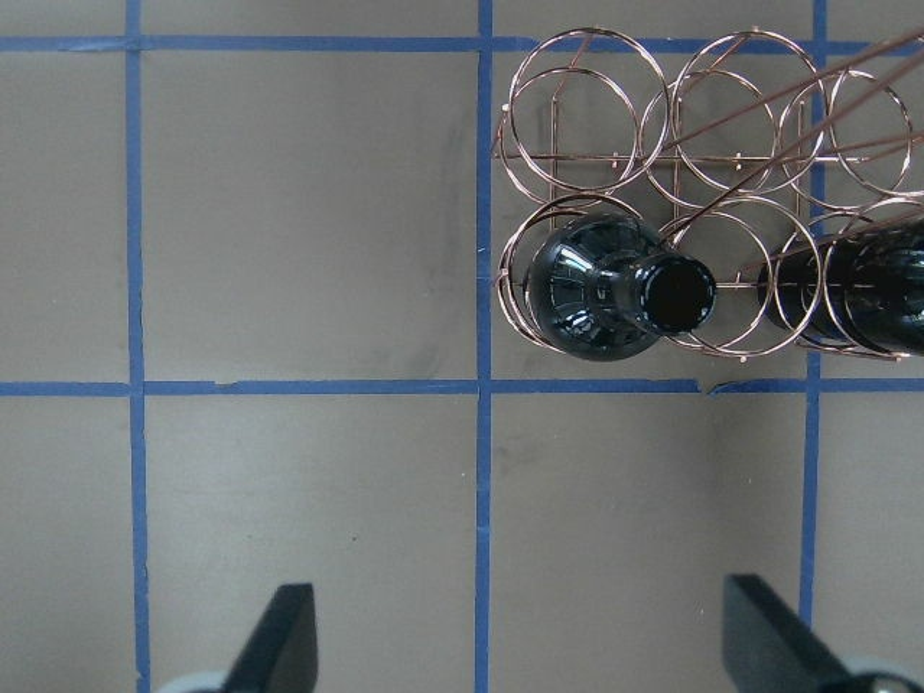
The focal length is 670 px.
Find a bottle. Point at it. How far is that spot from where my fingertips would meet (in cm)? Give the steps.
Where the fingertips would meet: pixel (515, 593), depth ≈ 16.0 cm
Bottle: pixel (608, 289), depth ≈ 27.7 cm
Ahead = object depth - fingertip depth = 27.7 - 16.0 = 11.7 cm
Right of the fingertips ≈ 4.6 cm
Down from the fingertips ≈ -8.2 cm
Straight-line distance = sqrt(ahead^2 + right^2 + down^2) = sqrt(11.7^2 + 4.6^2 + (-8.2)^2) = 15.0 cm
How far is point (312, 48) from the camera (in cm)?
46.0
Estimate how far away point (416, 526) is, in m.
0.481
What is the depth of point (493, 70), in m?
0.465
